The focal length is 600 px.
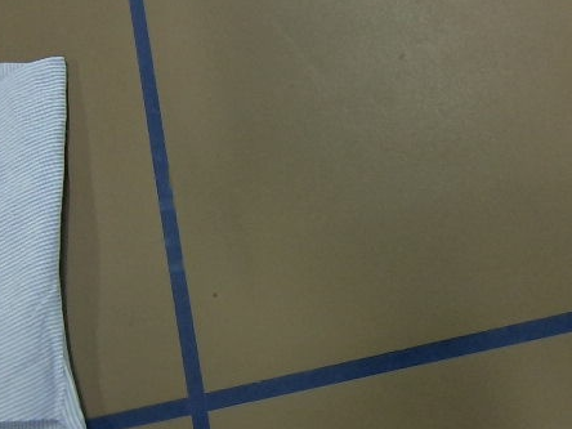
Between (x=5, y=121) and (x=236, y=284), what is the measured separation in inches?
7.40

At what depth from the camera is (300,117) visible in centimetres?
35.0

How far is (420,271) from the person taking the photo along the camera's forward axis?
0.317 meters

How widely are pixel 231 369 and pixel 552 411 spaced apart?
171mm

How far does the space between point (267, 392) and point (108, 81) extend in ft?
0.712

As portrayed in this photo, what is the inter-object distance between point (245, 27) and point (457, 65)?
0.432ft

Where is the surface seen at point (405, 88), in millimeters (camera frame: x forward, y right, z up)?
(336, 68, 72)

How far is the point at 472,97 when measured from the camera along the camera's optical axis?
32.4 cm

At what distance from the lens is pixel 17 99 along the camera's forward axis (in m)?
0.396

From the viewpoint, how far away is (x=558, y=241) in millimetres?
300

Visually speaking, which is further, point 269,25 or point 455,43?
point 269,25

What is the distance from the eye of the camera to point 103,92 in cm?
38.9

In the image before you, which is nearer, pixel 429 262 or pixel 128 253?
pixel 429 262

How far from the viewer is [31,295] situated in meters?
0.365

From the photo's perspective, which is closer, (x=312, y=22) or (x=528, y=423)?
(x=528, y=423)

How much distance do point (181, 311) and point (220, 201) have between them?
0.067 meters

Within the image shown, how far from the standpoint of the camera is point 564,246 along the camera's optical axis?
0.980ft

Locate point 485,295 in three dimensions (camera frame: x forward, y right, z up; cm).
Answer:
(30.6, 10.4, -4.3)

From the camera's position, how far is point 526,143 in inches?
12.29

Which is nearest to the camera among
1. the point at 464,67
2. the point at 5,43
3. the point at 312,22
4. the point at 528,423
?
the point at 528,423

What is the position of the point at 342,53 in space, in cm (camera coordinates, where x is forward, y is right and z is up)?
(35.0, 3.3, 9.5)

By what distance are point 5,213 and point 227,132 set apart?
0.148 m

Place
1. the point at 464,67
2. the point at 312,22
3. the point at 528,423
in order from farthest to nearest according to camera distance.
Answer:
the point at 312,22 > the point at 464,67 > the point at 528,423
